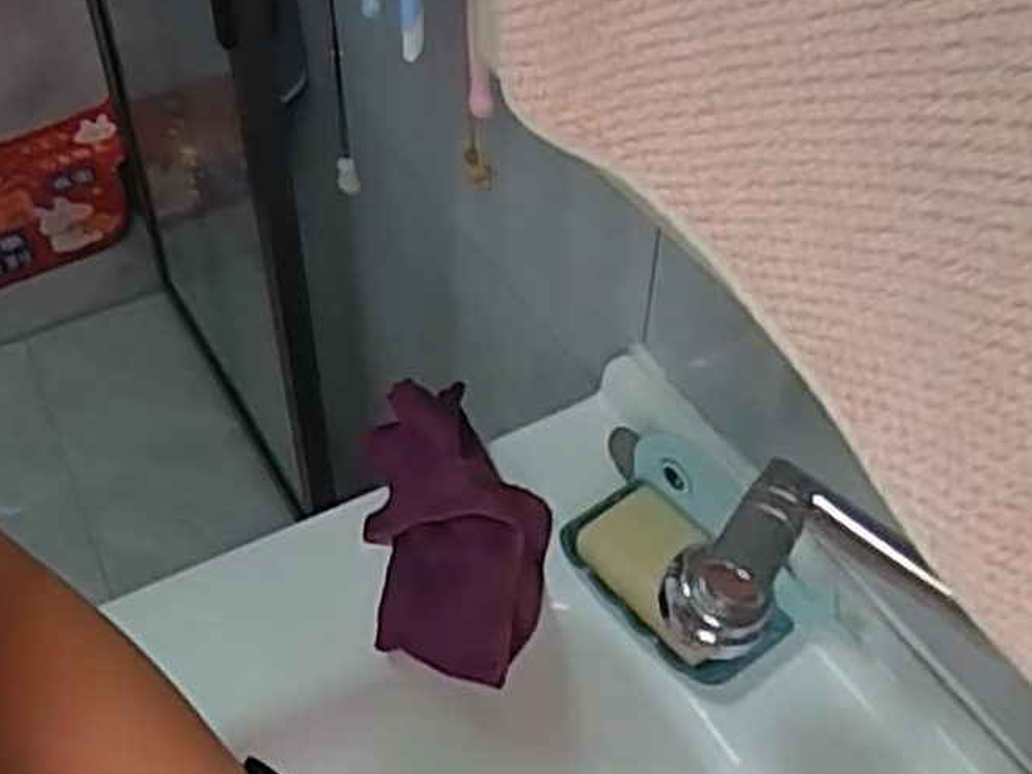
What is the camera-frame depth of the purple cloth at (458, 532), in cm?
70.9
